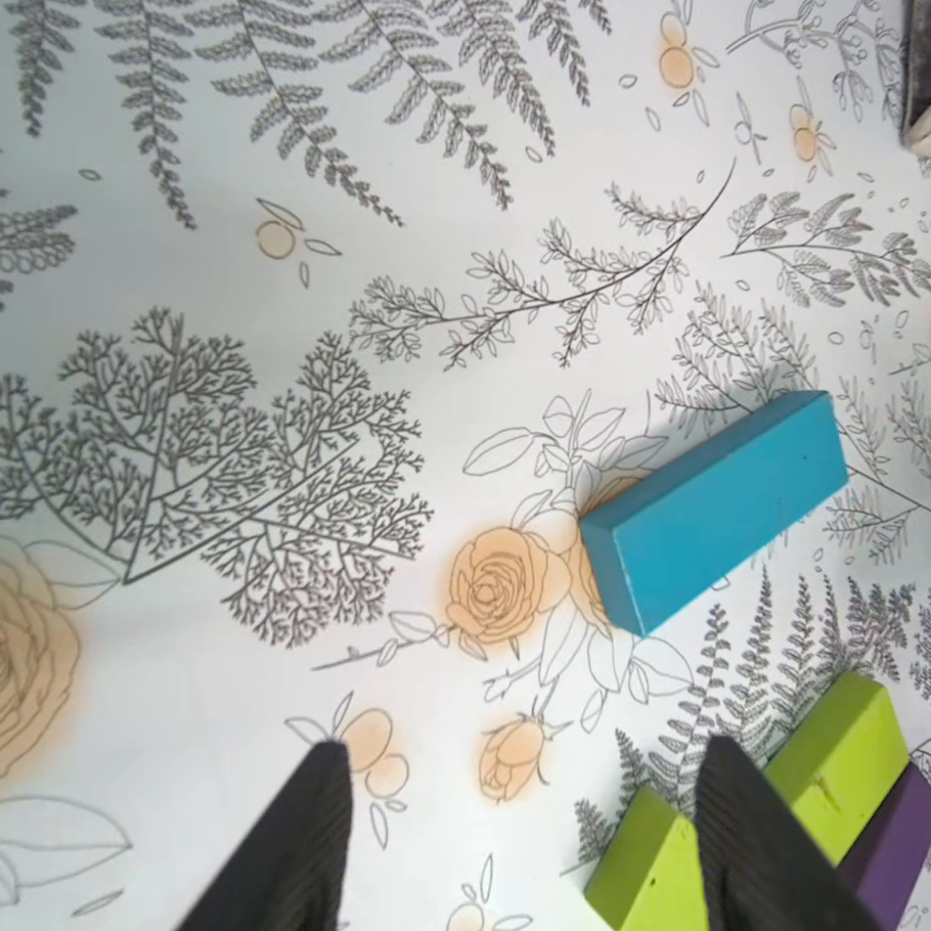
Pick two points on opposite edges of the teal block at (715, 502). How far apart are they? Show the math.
Real size ≈ 3.2 cm
Endpoints: (685, 453), (751, 558)
Size in pixels = sqrt((751 - 685)^2 + (558 - 453)^2) = 124 px
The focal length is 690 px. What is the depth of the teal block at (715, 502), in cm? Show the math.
Distance from the camera = focal length * real size / size in pixels = 690 * 3.2 / 124 = 17.8 cm
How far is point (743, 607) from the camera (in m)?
0.209
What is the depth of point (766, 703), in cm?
21.4
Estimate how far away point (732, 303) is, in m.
0.209
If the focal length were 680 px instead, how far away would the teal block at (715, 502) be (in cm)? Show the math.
Distance from the camera = focal length * real size / size in pixels = 680 * 3.2 / 124 = 17.5 cm
